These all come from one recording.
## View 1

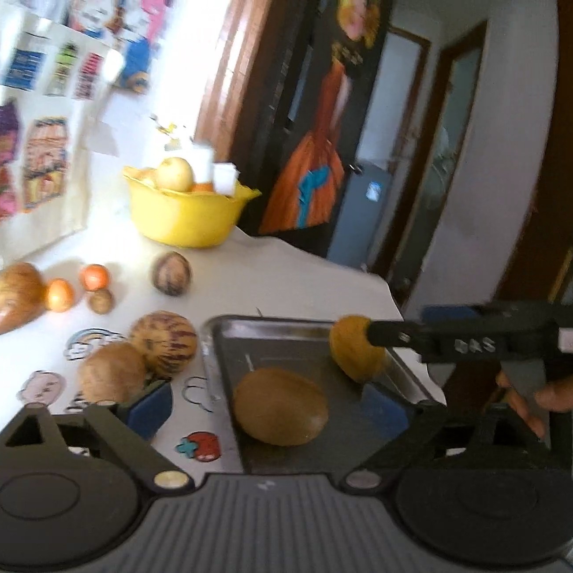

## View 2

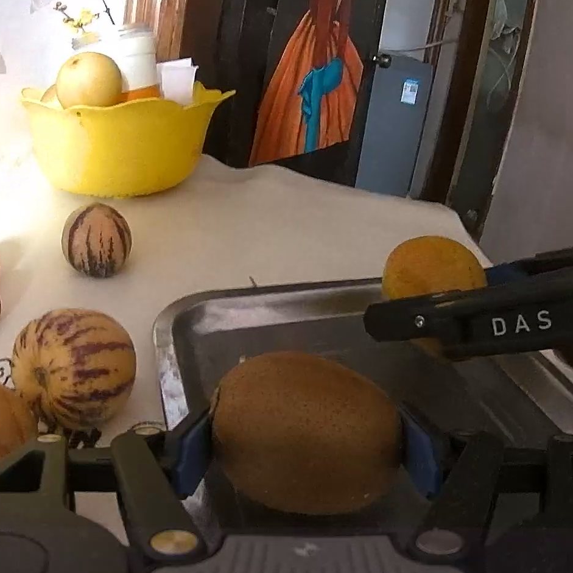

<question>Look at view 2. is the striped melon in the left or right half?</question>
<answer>left</answer>
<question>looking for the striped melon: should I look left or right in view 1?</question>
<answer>left</answer>
